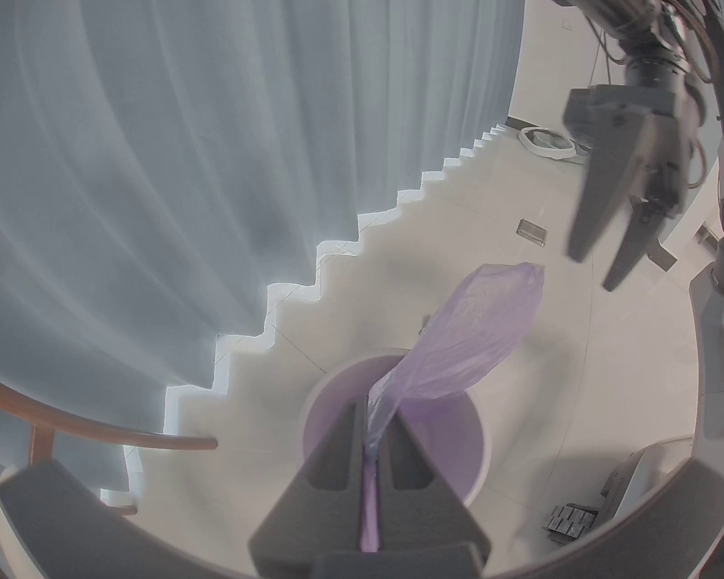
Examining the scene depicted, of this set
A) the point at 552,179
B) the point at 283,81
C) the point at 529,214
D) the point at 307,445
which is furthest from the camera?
the point at 552,179

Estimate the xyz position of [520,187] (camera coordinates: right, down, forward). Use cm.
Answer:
(78.4, -49.4, 94.7)

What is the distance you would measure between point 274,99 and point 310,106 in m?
0.085

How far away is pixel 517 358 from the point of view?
503 mm

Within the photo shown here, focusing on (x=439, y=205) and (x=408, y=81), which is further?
(x=439, y=205)

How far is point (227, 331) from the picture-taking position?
53.6 centimetres

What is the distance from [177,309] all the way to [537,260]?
1052mm

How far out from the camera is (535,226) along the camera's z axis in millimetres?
782

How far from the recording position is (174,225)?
26.5 cm

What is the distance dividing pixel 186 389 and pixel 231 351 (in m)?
0.170

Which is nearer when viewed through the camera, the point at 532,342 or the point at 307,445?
the point at 307,445

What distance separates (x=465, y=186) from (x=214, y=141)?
991mm

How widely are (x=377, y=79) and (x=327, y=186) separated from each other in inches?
12.17

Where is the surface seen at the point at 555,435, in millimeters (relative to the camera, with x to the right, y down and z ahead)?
(431, 335, 380)

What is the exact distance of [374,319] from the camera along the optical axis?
0.605 metres

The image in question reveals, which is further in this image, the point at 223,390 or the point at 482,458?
the point at 223,390

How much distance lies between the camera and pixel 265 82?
0.802ft

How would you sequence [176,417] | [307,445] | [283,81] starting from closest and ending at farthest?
[307,445], [283,81], [176,417]

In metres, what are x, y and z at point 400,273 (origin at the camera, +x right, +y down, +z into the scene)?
(0.114, -0.049, 0.688)

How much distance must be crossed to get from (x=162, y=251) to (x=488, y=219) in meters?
0.984

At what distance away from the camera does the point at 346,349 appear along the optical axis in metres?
0.564

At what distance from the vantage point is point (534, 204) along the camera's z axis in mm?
867

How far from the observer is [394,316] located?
0.606 meters
